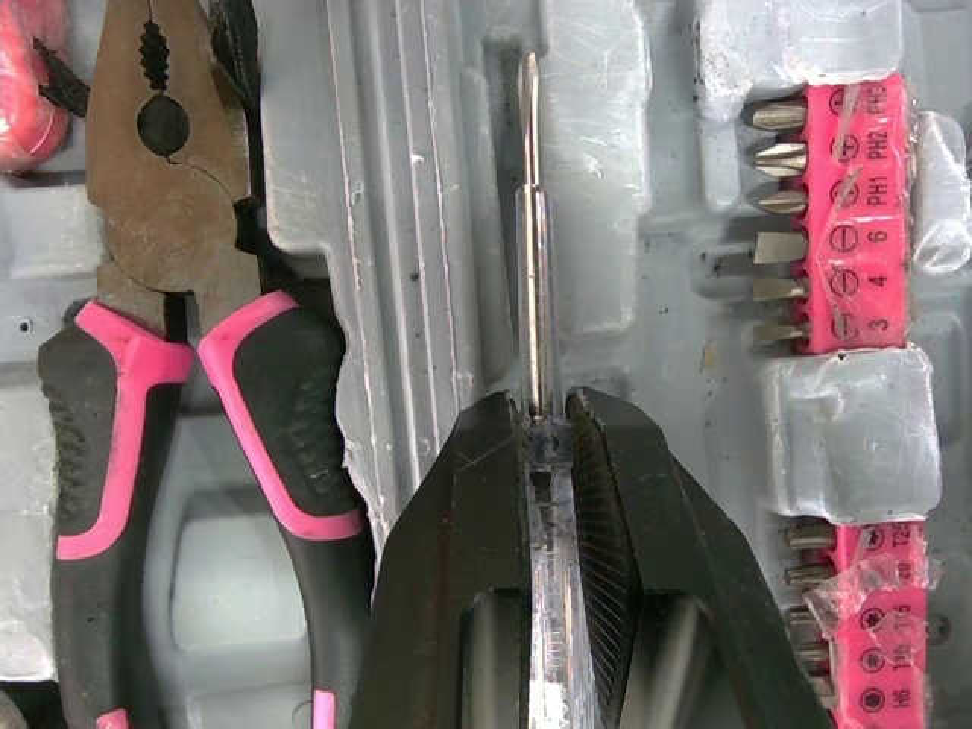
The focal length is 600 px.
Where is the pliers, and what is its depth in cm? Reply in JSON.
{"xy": [167, 148], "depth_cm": 10.0}
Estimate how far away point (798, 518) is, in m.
0.12
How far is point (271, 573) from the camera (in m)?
0.11
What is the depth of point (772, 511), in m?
0.11
